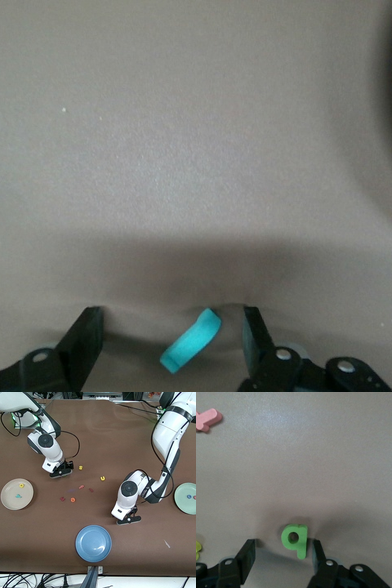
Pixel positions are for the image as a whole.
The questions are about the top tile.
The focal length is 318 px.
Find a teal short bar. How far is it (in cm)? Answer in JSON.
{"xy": [191, 338], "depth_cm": 14.1}
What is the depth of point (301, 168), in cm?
15.5
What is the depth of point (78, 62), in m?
0.161
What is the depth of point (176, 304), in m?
0.154
